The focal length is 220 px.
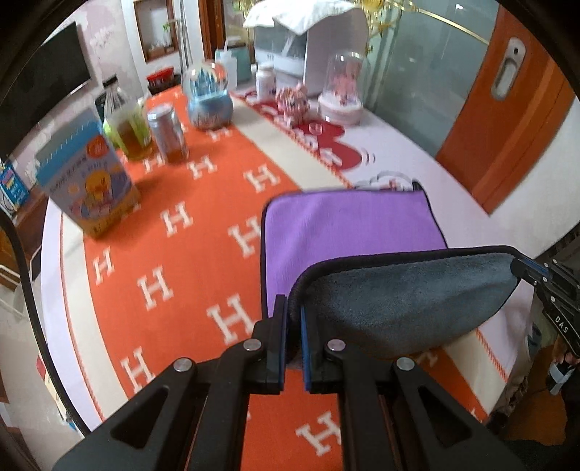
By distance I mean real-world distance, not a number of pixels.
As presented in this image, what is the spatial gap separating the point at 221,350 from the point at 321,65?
596mm

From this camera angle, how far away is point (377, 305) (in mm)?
135

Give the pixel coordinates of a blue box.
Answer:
(87, 174)

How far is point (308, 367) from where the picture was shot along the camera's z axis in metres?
0.07

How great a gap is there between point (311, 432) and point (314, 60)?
0.67m

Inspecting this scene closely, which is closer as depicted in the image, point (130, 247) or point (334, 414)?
point (334, 414)

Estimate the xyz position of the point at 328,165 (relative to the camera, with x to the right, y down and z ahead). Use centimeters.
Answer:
(6.9, -14.0, 36.8)

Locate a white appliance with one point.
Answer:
(319, 47)

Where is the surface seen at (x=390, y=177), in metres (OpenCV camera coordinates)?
(0.187, -0.124, 0.364)

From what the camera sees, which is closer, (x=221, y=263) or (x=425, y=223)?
(x=221, y=263)

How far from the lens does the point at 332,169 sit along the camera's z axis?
14.32 inches

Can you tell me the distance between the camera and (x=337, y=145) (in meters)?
0.40

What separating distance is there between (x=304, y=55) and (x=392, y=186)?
1.202 ft

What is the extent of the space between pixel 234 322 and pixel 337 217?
19.5cm

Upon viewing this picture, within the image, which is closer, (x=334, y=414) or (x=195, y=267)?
(x=334, y=414)

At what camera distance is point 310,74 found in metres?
0.42

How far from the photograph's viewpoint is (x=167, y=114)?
0.905ft

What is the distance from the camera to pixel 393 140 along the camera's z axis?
42.8cm

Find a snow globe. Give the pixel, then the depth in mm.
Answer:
(210, 98), 357 mm

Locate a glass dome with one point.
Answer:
(344, 87)

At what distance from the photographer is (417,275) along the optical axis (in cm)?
13.6

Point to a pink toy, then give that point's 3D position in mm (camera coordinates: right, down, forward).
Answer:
[292,101], at (8, -287, 379)
